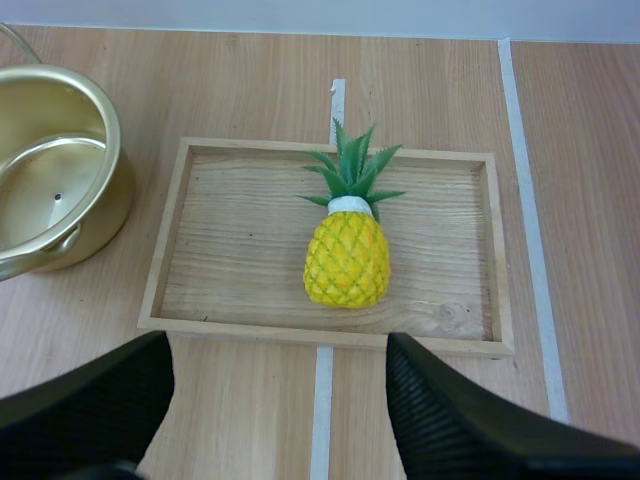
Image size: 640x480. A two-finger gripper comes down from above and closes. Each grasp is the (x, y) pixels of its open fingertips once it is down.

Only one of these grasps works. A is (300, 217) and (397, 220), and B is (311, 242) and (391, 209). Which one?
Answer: A

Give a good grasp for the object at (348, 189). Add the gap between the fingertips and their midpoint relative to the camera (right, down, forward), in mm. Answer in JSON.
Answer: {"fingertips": [[301, 221], [393, 220]], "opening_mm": 65, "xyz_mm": [18, -16, 273]}

